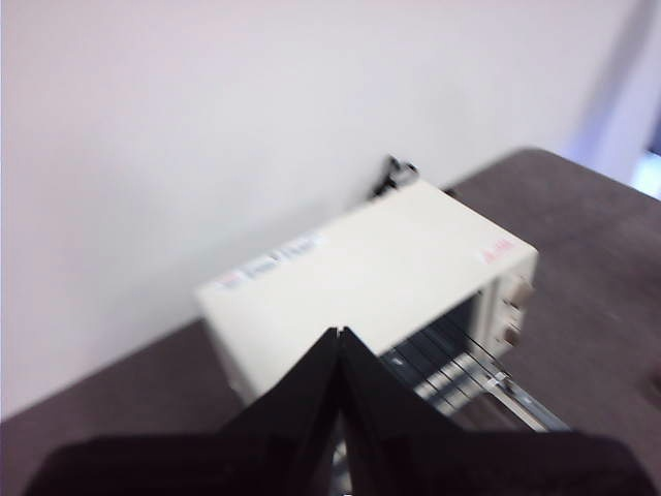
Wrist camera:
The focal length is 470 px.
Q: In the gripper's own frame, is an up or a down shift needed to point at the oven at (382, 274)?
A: Down
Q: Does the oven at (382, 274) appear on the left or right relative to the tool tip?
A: Right
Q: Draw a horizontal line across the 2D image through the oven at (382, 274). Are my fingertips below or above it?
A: Below
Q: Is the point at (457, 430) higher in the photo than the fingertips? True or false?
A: False
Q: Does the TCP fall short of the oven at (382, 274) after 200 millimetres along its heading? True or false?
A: True
